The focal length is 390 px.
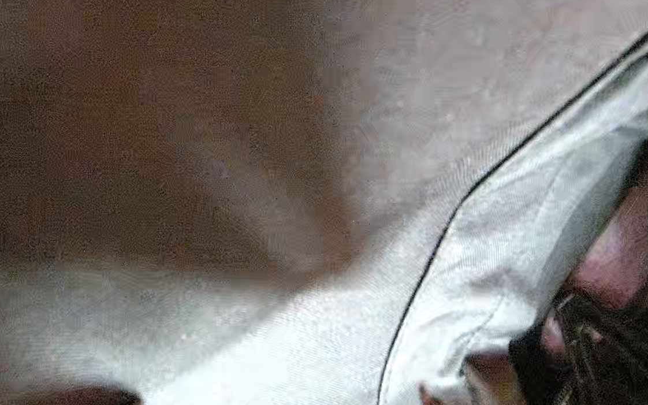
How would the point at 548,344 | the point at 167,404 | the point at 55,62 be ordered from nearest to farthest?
the point at 55,62, the point at 167,404, the point at 548,344

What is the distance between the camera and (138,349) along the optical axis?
87 mm

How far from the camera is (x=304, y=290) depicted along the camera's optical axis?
10.9cm

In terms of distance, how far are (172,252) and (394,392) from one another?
0.104 m

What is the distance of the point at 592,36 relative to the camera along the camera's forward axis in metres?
0.109

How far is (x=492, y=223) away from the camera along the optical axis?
0.131m

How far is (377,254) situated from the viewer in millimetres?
117

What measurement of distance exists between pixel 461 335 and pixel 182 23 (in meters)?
0.137

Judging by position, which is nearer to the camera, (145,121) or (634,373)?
(145,121)

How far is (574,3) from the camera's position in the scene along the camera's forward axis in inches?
4.01

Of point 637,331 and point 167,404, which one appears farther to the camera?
point 637,331

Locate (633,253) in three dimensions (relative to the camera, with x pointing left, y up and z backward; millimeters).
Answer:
(-115, -18, -163)

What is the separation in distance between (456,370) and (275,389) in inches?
3.20

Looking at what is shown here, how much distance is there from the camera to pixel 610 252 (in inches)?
6.62

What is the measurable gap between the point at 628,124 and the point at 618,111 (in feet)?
0.047

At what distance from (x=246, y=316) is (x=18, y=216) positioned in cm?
5.8

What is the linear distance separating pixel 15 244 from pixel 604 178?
17.7 cm

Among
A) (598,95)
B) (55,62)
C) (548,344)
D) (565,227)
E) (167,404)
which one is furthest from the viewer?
(548,344)

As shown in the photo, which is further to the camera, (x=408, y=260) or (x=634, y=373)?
(x=634, y=373)

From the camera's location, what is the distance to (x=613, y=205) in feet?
0.538

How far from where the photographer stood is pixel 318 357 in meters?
0.122

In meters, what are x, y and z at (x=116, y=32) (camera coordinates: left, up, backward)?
(0.034, 0.026, -0.060)

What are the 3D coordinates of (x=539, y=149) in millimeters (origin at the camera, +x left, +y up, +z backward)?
(-61, 14, -122)
